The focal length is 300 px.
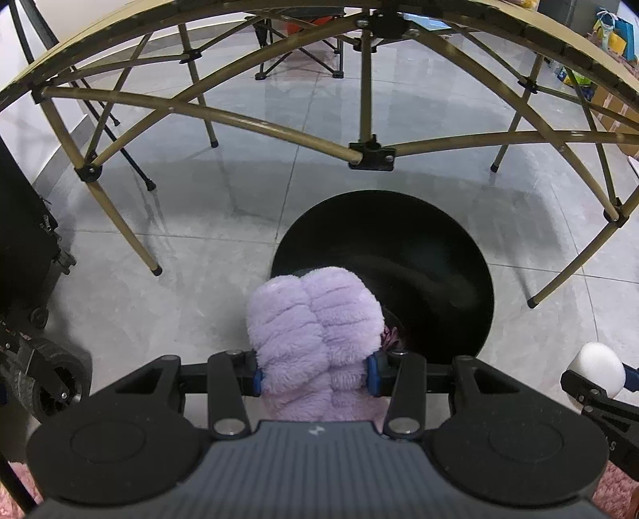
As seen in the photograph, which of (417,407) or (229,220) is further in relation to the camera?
(229,220)

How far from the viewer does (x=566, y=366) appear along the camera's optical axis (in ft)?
1.483

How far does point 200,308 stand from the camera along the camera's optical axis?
54.2cm

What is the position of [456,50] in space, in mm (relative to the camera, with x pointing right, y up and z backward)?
(107, 169, -167)

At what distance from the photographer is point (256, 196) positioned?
0.674 m

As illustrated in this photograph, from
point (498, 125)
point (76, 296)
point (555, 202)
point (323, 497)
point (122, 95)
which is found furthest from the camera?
point (498, 125)

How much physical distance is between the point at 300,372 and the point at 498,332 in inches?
21.37

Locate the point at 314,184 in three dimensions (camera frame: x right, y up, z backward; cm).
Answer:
(-1.0, 19.7, -69.0)

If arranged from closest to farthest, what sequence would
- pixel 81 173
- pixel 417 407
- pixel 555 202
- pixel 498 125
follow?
pixel 417 407, pixel 81 173, pixel 555 202, pixel 498 125

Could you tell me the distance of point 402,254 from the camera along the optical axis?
0.384 metres

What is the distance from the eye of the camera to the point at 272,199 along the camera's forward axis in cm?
66.8

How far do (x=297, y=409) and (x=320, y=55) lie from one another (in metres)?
1.423

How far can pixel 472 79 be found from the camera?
105.3 cm

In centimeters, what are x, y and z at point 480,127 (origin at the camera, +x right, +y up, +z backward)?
(55.8, 48.1, -83.6)

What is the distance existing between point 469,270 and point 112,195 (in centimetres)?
90.6

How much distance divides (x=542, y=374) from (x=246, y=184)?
800mm

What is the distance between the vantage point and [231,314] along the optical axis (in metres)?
0.535

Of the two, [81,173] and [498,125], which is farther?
[498,125]

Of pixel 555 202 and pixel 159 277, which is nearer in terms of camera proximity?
pixel 159 277

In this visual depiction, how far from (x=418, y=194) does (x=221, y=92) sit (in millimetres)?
840

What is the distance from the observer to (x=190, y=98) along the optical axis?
240mm

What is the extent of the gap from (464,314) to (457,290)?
31mm

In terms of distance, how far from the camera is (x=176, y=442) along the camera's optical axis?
5.0 cm
